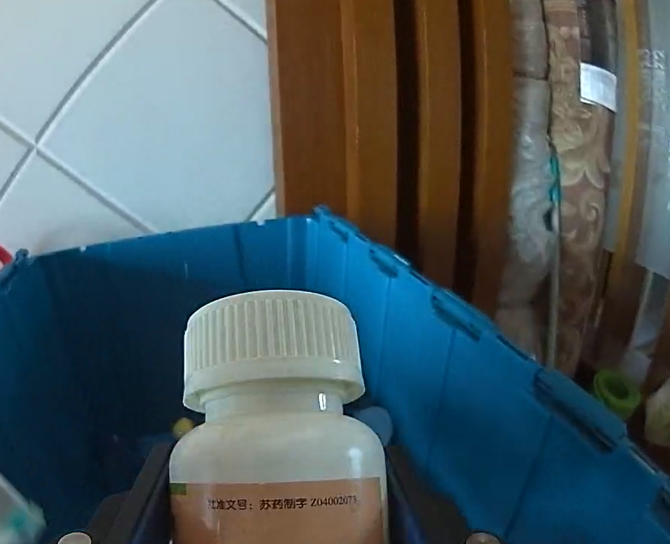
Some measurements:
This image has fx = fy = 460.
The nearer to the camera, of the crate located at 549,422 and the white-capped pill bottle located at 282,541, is the white-capped pill bottle.
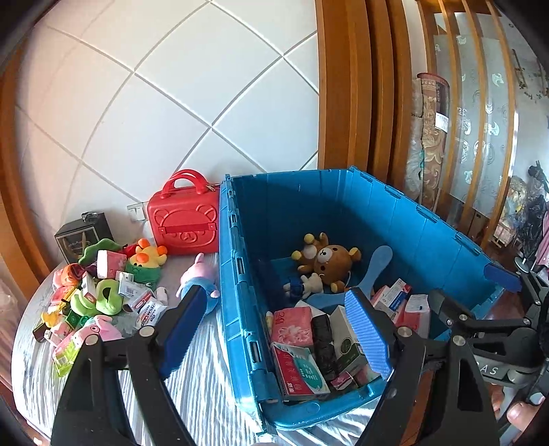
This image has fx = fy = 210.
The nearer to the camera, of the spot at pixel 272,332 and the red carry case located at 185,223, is the spot at pixel 272,332.
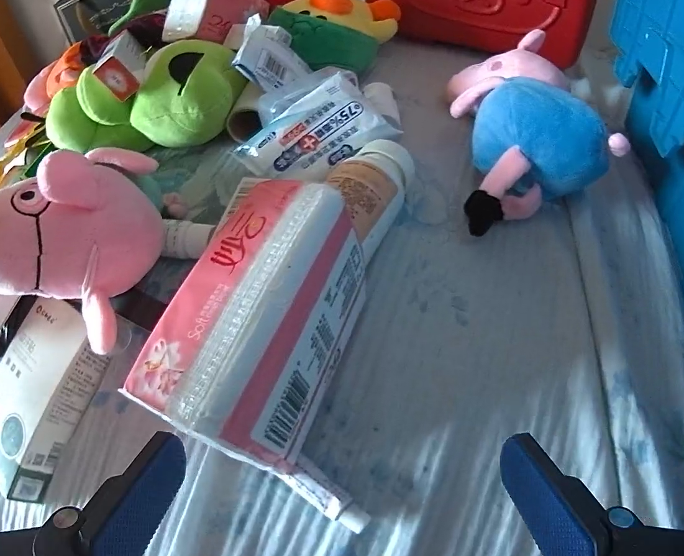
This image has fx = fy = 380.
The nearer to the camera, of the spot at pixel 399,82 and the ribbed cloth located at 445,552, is the ribbed cloth located at 445,552.
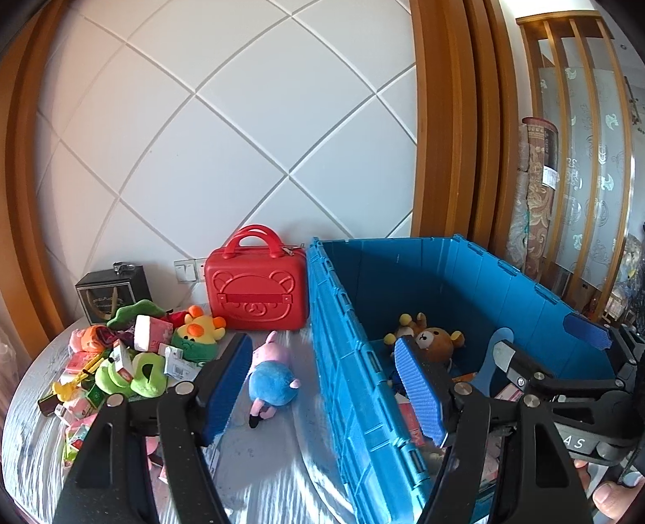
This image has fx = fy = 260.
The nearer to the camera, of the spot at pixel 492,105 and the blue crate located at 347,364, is the blue crate located at 347,364.
